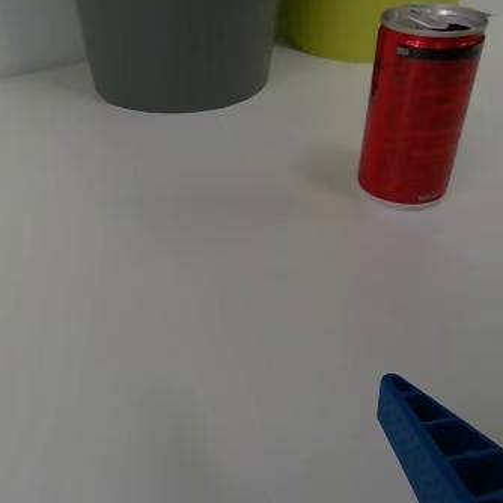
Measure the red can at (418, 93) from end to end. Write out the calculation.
Physical size ≈ 10.9 cm
Opposite edges: (397, 203), (437, 4)
Size in pixels = √((437 - 397)² + (203 - 4)²) = 203 px
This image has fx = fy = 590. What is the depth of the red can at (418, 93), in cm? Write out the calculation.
Distance = focal length · physical size / size in pixels = 590 · 10.9 / 203 = 31.7 cm
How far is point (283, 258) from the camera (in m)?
0.311
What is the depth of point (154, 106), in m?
0.472
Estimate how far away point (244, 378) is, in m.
0.246
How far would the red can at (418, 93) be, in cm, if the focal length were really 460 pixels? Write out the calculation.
Distance = focal length · physical size / size in pixels = 460 · 10.9 / 203 = 24.7 cm
